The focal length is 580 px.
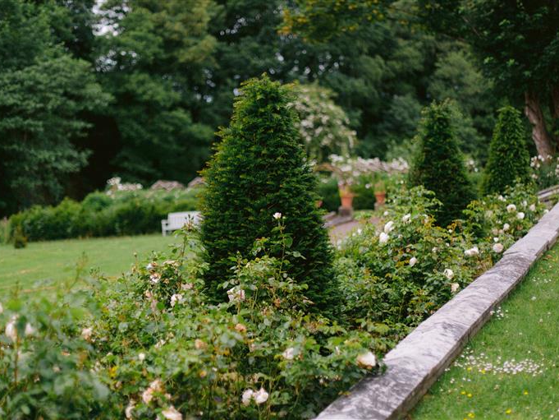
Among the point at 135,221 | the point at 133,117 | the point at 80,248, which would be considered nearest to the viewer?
the point at 80,248

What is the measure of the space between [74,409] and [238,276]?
140 centimetres

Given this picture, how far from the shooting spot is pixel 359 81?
1405 inches

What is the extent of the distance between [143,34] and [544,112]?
19454 mm

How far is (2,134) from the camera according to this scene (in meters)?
25.3

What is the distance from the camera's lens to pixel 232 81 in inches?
1383

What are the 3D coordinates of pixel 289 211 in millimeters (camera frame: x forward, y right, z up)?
(4351, 74, -12)

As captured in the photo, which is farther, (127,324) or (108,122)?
(108,122)

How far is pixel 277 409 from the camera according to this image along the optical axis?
3204 mm

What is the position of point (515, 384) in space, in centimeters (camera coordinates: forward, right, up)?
(336, 137, -101)

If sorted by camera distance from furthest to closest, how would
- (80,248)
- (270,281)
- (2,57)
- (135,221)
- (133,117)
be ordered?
(133,117)
(2,57)
(135,221)
(80,248)
(270,281)

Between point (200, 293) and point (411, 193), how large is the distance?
3571 mm

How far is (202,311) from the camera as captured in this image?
12.5 ft

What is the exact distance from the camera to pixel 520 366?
142 inches

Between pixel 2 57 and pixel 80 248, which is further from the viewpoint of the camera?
pixel 2 57

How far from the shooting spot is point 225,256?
14.6 ft

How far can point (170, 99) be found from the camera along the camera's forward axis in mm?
31661

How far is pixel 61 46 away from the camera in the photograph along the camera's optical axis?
1112 inches

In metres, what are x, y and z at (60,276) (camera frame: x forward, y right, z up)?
(10.22, -3.79, -1.15)

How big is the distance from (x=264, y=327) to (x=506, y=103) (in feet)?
63.6

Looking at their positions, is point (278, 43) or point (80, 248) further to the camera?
point (278, 43)

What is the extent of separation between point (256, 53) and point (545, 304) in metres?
32.0

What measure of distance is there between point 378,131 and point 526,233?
31.0 m
